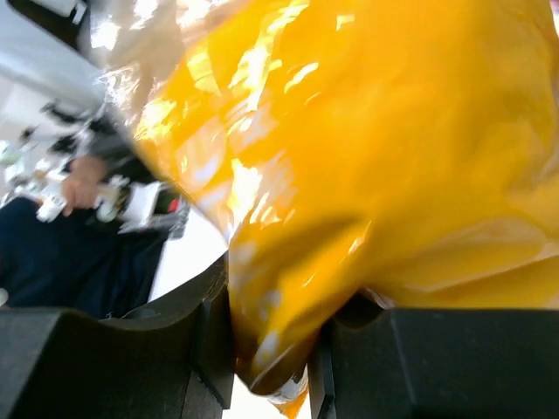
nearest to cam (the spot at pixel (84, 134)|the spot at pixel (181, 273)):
the spot at pixel (181, 273)
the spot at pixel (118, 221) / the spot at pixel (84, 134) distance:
1.933 m
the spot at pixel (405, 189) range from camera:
0.081 m
